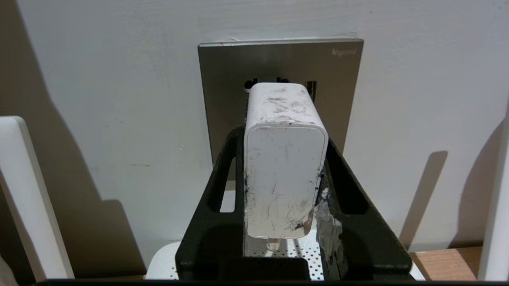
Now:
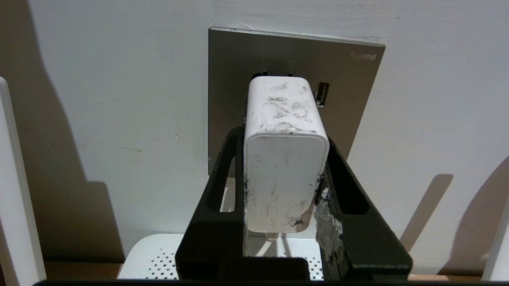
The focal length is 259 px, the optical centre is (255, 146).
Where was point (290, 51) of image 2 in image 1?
[276, 56]
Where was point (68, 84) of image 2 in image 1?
[75, 113]
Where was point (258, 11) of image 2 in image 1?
[241, 24]
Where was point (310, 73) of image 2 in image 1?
[297, 74]
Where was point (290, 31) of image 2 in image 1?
[273, 38]
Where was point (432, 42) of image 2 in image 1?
[407, 30]
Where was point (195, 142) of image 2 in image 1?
[198, 152]
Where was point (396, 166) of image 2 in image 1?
[391, 149]
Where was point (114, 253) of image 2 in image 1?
[135, 265]
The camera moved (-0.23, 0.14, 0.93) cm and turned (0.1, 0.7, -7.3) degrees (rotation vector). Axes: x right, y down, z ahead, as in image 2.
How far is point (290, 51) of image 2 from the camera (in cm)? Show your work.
Same point in image 1: (276, 56)
Lens distortion: small
With the camera's turn undone = (276, 56) rotated by (-0.1, -0.7, 7.3) degrees = (284, 60)
Parallax in y = 60 - 51 = 9 px, too small to triangulate
Depth ≈ 12.5 cm
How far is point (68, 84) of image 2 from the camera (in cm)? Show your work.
Same point in image 1: (75, 113)
Lens distortion: small
With the camera's turn undone = (75, 113) rotated by (-0.1, -0.7, 7.3) degrees = (76, 90)
Parallax in x = 76 - 68 = 8 px, too small to triangulate
Depth ≈ 14.3 cm
